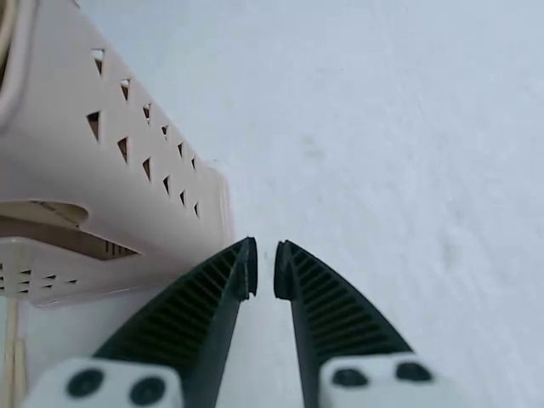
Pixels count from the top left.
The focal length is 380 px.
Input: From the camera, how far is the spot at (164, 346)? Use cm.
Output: 8.7
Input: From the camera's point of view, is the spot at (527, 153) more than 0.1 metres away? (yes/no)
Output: yes
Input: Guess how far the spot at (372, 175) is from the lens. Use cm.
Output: 23.7
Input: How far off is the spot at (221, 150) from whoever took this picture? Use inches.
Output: 10.7
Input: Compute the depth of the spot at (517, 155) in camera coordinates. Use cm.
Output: 22.0
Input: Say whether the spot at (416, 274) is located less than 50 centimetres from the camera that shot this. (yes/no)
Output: yes
